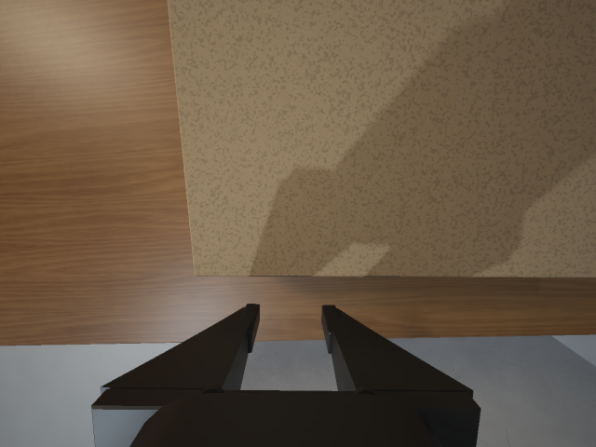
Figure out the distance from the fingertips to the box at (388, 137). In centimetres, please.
Around 8.9 centimetres to the box.
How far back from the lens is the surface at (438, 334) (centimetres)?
Maybe 17.1 centimetres.
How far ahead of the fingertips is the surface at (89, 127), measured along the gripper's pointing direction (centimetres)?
4.5 centimetres more.
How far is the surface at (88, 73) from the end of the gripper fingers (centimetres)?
roughly 17.4 centimetres
